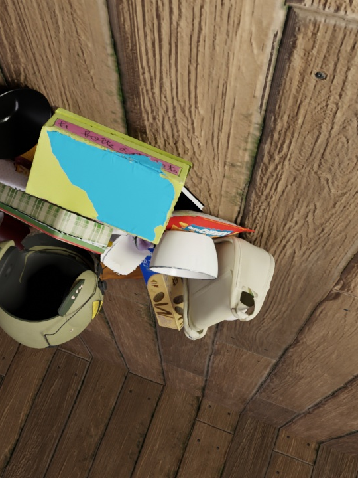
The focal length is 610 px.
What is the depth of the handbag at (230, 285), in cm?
107.3
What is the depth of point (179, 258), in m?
0.980
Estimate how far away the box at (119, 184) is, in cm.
90.6
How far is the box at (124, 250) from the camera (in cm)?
113.5
